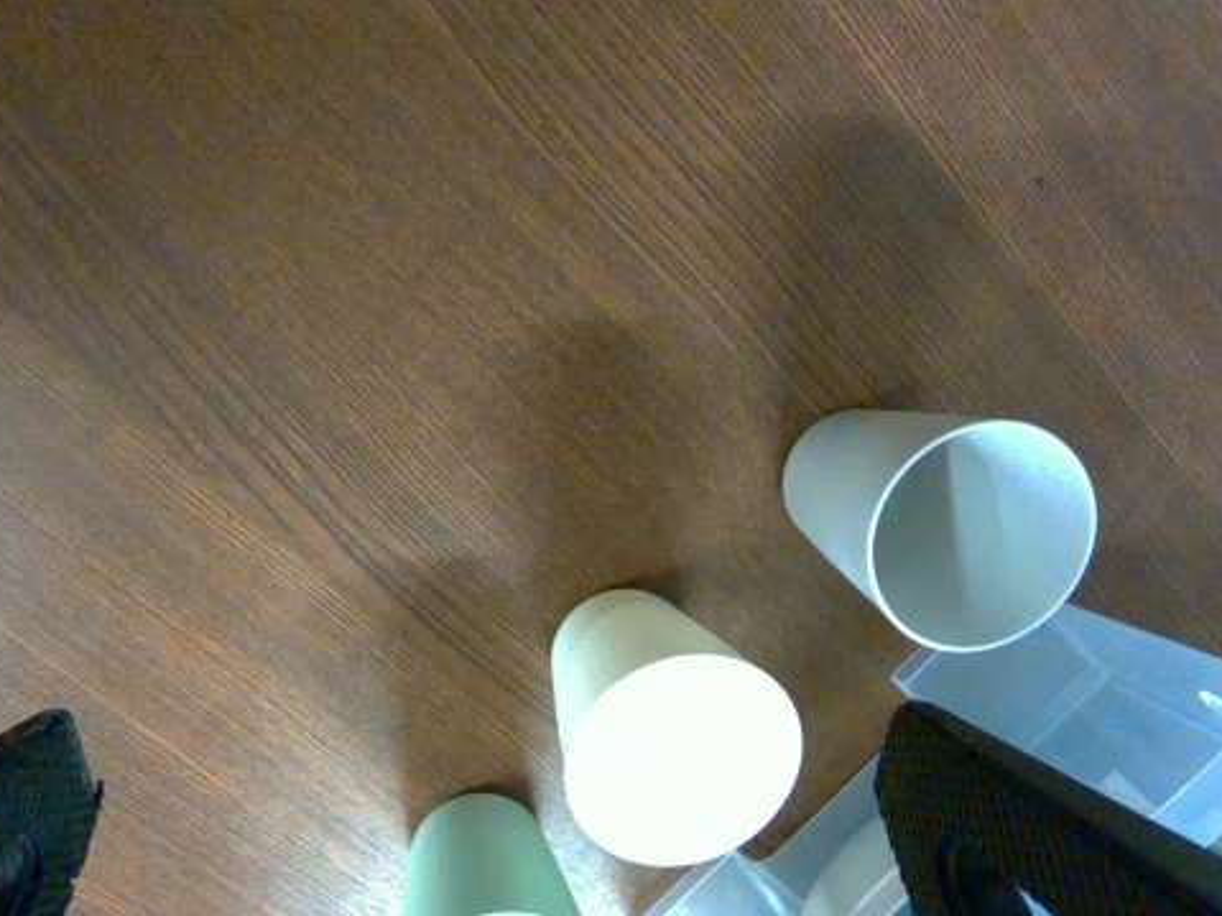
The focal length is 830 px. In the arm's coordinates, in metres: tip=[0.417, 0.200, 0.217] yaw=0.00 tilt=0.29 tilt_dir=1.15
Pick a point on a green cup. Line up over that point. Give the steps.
Green cup: at (483, 868)
Spot straight below the gripper: (421, 431)
Offset right in the picture ≈ 0.019 m
Offset up in the picture ≈ -0.150 m
Picture right, in the arm's axes = (cos(yaw), sin(yaw)) = (cos(0.00), sin(0.00)) = (1.000, 0.000)
Picture up, in the arm's axes = (-sin(yaw), cos(yaw)) = (0.000, 1.000)
Move = offset right × picture right + offset up × picture up = 0.019 × (1.000, 0.000) + (-0.150) × (0.000, 1.000) = (0.019, -0.150) m
New position = tip + move = (0.417, 0.200) + (0.019, -0.150) = (0.436, 0.050) m
Length of the move = √(0.019² + (-0.150)²) = 0.151 m
Lined up before moving (within 0.02 m)? 0.151 ≥ 0.02, so no
